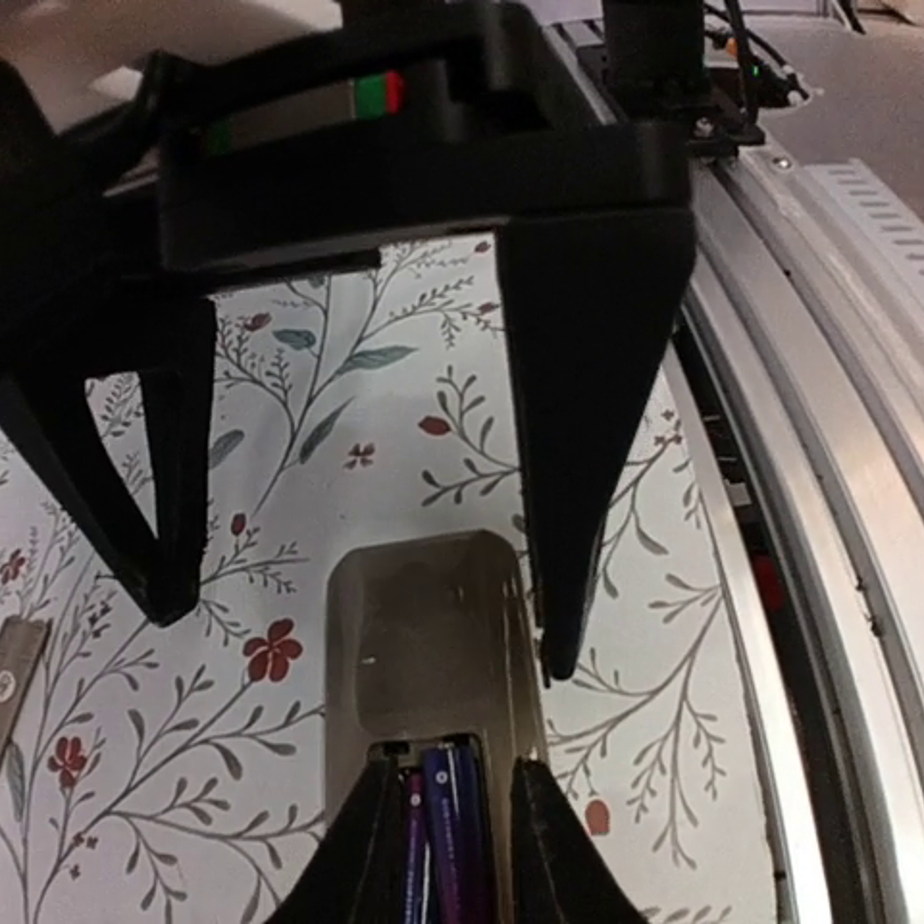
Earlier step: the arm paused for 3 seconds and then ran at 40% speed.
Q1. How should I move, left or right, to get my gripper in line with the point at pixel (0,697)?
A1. left

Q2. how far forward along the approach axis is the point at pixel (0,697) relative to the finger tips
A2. approximately 0.055 m

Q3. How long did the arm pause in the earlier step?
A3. It paused for 3 seconds.

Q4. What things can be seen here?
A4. Black gripper parts, a floral-patterned surface, a brownish-grey holder, purple and blue pen-like items, metal rails and part of a flat brown object.

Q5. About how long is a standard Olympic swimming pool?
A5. 50 metres

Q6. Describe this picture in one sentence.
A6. Black gripper parts are seen above a white surface with a floral pattern, where a brownish-grey holder contains some purple and blue pen-like items beside a curved-looking metal rail.

